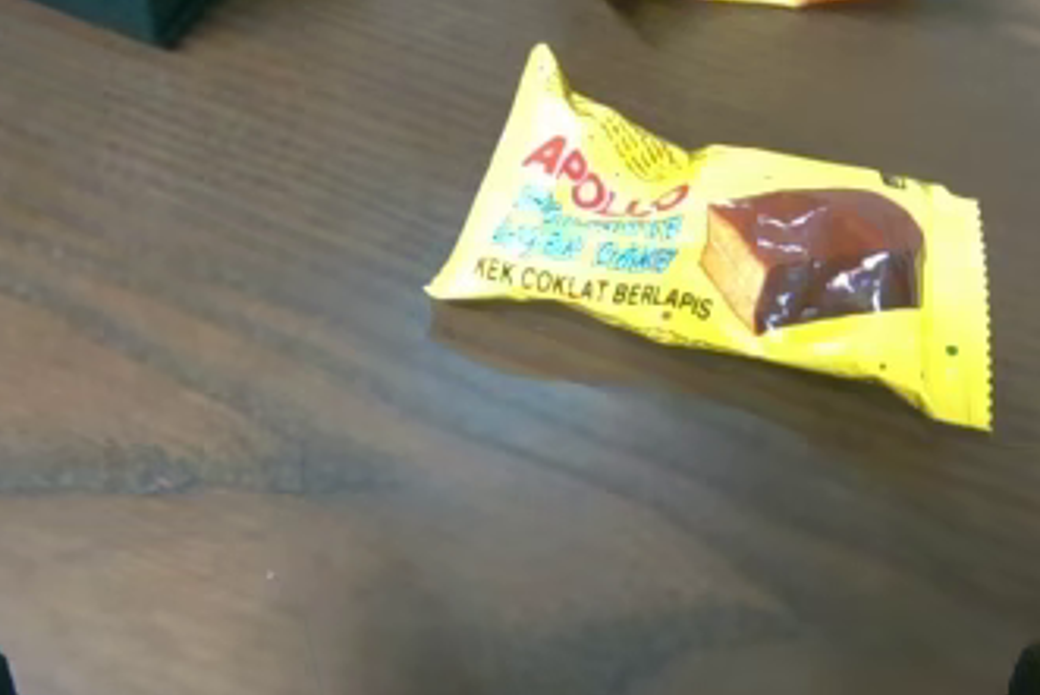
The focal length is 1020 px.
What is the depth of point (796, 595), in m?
0.190
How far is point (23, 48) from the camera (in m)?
0.224
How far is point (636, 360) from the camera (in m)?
0.209
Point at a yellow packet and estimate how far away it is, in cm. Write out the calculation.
Pixel: (780, 259)
Edge pixels: (488, 172), (983, 291)
Span in pixels = sqrt((983 - 488)**2 + (291 - 172)**2) = 509 px
Physical span ~ 10.2 cm
Depth = focal length * physical span / span in pixels = 1020 * 10.2 / 509 = 20.4 cm
